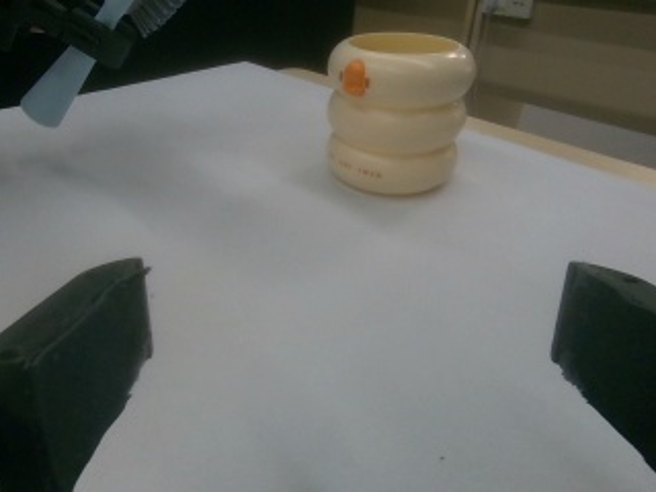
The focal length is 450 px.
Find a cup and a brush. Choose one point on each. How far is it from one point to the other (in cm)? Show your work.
Cup: at (400, 74), depth ≈ 27.9 cm
Brush: at (48, 99), depth ≈ 33.2 cm
Offset in the image plane ≈ 25.3 cm
Depth offset = 33.2 - 27.9 = 5.3 cm
Total distance = √(offset in the image plane² + depth offset²) = √(25.3² + 5.3²) = 25.8 cm
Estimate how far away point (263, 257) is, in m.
0.269
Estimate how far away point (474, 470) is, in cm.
16.4
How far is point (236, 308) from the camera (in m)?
0.233
